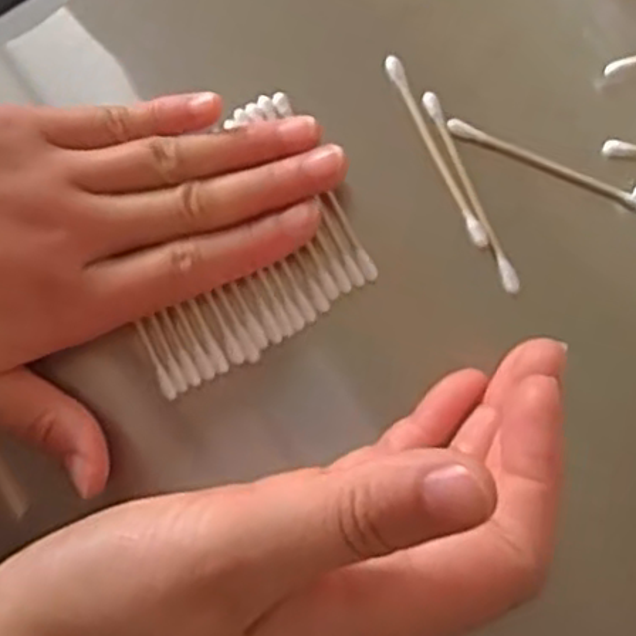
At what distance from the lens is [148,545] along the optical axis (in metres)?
0.20

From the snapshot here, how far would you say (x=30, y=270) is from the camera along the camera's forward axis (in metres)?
0.28

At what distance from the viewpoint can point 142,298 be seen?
0.28 metres

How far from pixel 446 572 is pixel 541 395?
0.05m

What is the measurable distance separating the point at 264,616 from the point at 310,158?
0.14m

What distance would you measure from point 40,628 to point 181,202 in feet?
0.44

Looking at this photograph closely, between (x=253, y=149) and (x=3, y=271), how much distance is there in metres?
0.08

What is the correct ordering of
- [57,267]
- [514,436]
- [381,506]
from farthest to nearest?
[57,267], [514,436], [381,506]

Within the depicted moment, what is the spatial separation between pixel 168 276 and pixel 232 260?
2.0 centimetres

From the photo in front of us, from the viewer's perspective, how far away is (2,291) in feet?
0.90

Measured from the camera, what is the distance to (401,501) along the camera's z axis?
0.628 feet

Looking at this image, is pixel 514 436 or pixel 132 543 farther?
pixel 514 436

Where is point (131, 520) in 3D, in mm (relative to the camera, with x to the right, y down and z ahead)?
(-40, 43, 206)

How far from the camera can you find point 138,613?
0.19 metres

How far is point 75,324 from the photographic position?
0.28 metres

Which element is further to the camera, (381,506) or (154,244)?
(154,244)

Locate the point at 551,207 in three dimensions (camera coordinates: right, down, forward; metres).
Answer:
(0.080, -0.038, 0.313)

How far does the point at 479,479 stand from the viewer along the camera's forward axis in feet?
0.61

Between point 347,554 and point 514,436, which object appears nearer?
point 347,554

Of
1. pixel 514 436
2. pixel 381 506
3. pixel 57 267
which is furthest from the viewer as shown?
pixel 57 267

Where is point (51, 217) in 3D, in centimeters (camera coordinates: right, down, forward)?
(-8.1, -3.1, 27.9)

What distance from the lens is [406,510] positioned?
0.19m
